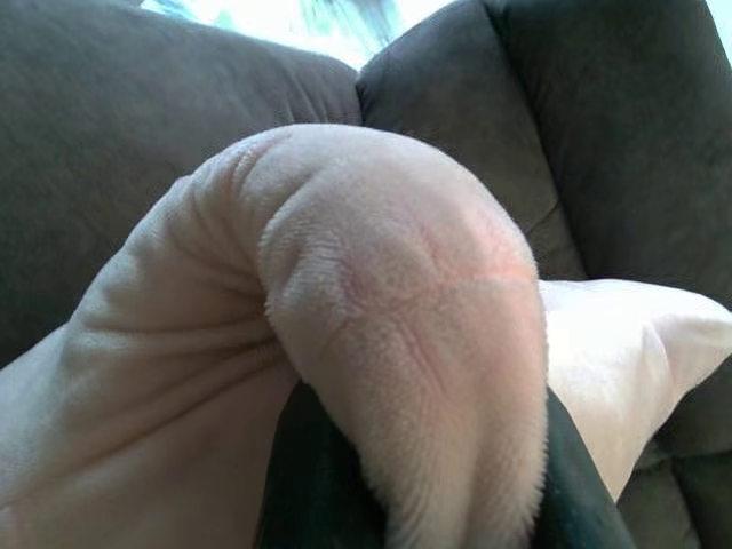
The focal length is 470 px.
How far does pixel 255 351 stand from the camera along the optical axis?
0.10 metres

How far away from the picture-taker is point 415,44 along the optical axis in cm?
58.3

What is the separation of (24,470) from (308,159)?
0.296 feet

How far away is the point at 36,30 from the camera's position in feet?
0.79

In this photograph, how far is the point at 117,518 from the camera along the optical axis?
0.09m

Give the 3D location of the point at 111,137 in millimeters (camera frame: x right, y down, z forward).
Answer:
(-140, -72, 248)

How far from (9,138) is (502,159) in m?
0.47

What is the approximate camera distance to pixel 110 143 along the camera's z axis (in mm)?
246

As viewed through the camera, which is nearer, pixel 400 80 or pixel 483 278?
pixel 483 278

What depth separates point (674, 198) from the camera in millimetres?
514

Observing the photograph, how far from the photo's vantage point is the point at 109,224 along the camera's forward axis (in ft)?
0.78

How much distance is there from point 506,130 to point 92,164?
0.45 meters

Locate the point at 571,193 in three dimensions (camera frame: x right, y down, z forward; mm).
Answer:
(246, -92, 558)

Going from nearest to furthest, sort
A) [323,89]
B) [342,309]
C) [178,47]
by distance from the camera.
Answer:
[342,309] < [178,47] < [323,89]

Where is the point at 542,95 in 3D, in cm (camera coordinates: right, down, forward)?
(20.4, -20.5, 53.9)

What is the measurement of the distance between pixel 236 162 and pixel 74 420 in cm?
6.5

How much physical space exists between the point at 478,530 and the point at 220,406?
6.2cm

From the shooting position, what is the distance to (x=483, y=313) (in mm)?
57

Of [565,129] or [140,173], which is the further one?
[565,129]

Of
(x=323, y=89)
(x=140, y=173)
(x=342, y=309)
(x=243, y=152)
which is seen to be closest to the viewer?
(x=342, y=309)

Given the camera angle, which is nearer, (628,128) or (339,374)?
(339,374)

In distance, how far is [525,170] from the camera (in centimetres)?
55.1

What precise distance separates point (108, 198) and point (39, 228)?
3.7 cm
